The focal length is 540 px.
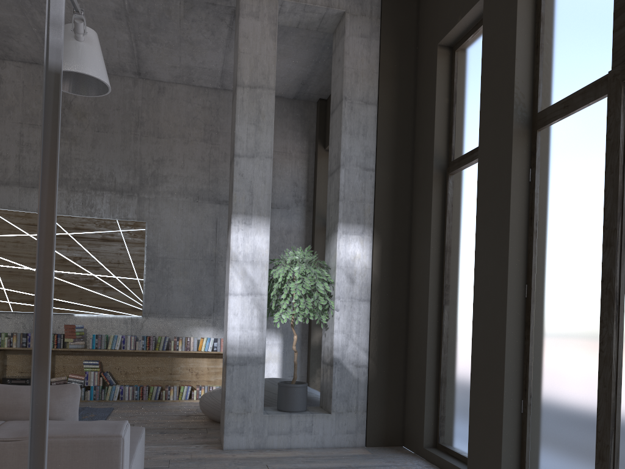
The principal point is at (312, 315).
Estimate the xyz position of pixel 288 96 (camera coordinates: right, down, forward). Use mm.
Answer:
(-407, -3699, 9045)

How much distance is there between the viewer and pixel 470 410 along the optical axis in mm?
4650

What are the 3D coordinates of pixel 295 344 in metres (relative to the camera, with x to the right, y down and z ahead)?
(-0.19, 0.32, 5.95)

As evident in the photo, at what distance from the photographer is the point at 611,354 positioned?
3.33 metres

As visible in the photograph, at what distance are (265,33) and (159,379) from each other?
5.38 m

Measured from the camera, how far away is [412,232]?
19.5 feet

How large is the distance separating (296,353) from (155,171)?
4.49m

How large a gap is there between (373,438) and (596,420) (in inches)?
109

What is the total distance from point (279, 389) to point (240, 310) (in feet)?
3.27

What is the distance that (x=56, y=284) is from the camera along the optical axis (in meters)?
8.20

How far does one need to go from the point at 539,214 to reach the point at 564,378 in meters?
1.28

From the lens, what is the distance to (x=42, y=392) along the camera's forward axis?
6.61ft

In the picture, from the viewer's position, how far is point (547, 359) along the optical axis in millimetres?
4006

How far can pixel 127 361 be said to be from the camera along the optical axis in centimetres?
852

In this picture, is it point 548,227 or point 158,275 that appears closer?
point 548,227

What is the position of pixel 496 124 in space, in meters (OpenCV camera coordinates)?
(1.52, -1.57, 4.42)

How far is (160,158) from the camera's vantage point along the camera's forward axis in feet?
28.3

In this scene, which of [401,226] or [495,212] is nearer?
[495,212]

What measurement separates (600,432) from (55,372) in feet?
24.9

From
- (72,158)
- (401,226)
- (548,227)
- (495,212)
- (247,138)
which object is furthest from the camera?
(72,158)

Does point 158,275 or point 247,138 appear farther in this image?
point 158,275

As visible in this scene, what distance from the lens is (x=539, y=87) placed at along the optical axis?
13.7 feet

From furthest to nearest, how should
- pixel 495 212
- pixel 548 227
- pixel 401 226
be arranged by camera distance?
pixel 401 226 > pixel 495 212 > pixel 548 227
